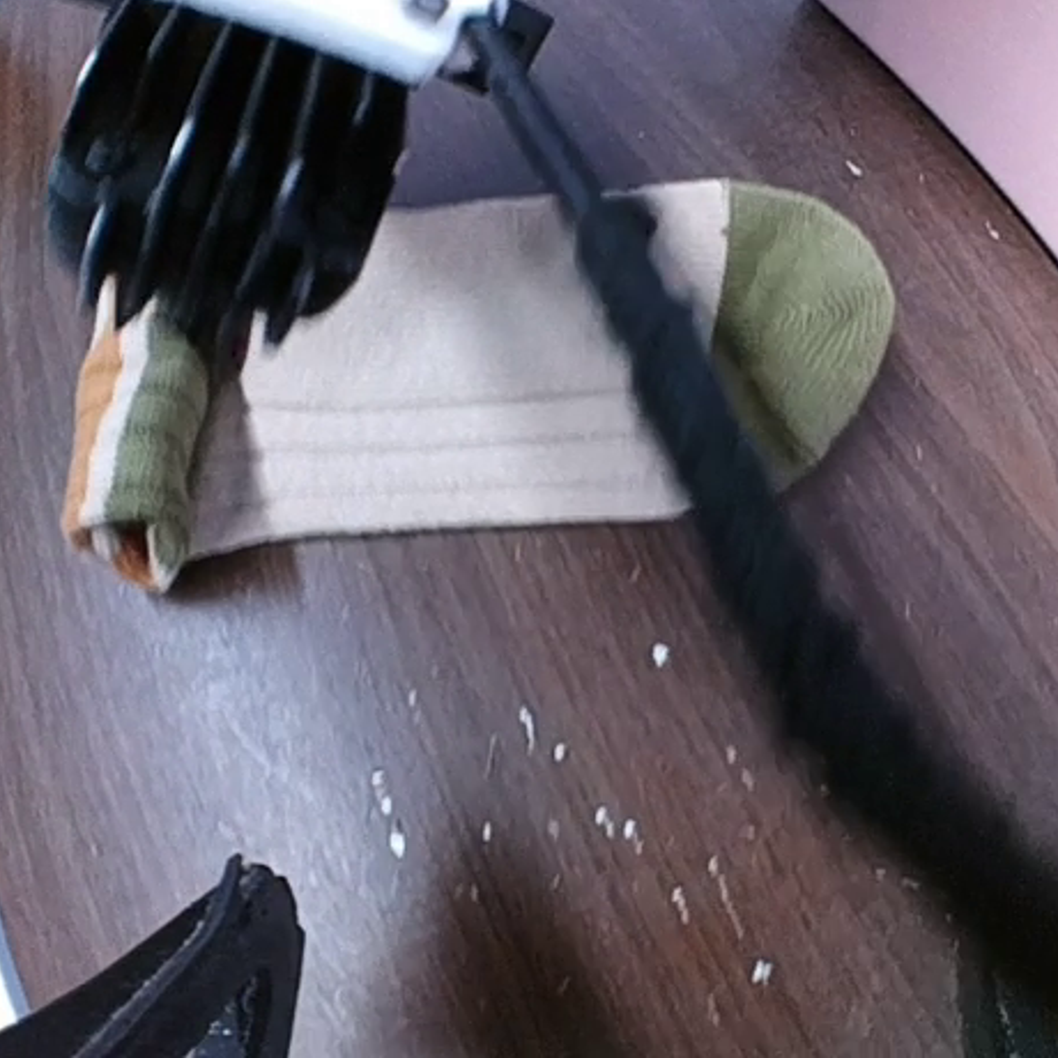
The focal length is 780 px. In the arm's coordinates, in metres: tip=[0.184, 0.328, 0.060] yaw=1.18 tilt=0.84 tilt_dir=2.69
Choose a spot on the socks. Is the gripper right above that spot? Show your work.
Socks: pixel (465, 380)
Spot straight below the gripper: (607, 892)
Gap right in the picture ~ -0.032 m
Gap up in the picture ~ 0.108 m
Picture right, in the arm's axes = (cos(yaw), sin(yaw)) = (cos(1.18), sin(1.18)) = (0.381, 0.925)
Picture up, in the arm's axes = (-sin(yaw), cos(yaw)) = (-0.925, 0.381)
Move = gap right * picture right + gap up * picture up = -0.032 * (0.381, 0.925) + 0.108 * (-0.925, 0.381) = (-0.112, 0.012) m
Target = tip + move = (0.184, 0.328) + (-0.112, 0.012) = (0.072, 0.340) m
Distance to move = sqrt((-0.112)**2 + 0.012**2) = 0.113 m
Lined up (within 0.02 m)? 0.113 >= 0.02, so no
